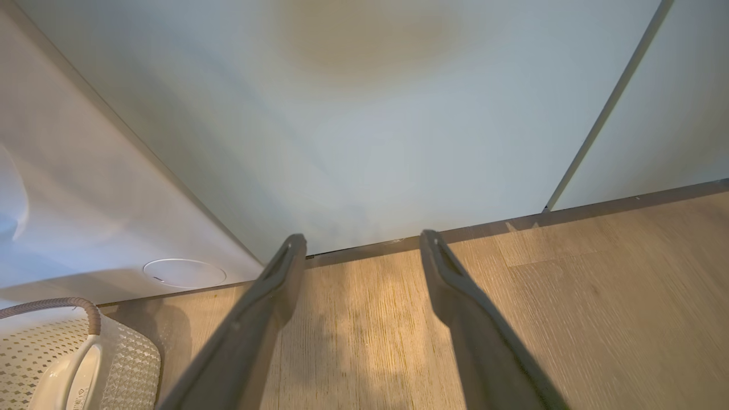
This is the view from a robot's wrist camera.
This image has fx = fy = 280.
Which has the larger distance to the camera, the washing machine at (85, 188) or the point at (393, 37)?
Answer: washing machine at (85, 188)
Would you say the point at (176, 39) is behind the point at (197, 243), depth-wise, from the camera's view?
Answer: No.
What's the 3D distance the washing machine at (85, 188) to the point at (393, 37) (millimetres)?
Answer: 309
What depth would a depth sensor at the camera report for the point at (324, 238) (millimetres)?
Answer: 382
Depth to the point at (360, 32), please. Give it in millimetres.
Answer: 179
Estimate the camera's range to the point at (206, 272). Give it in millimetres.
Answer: 420
